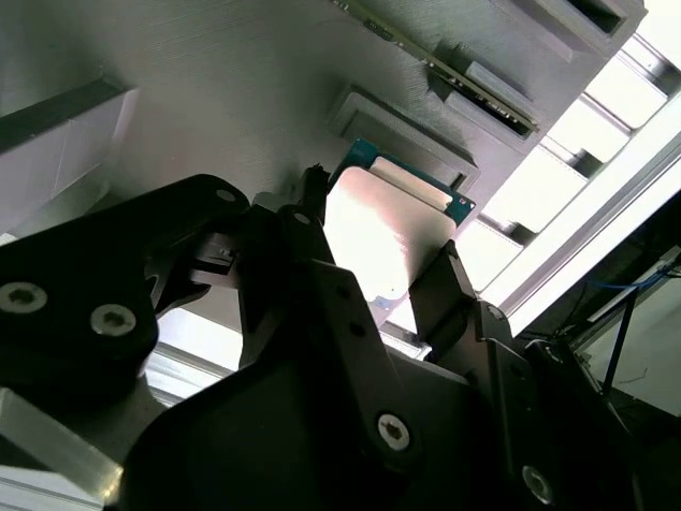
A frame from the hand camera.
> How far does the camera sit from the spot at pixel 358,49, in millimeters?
147
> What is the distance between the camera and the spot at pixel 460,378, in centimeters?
9.6
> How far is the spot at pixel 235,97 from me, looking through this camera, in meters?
0.157
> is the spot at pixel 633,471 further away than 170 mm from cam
no
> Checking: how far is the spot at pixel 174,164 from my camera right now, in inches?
6.8
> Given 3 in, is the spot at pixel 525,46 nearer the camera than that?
no
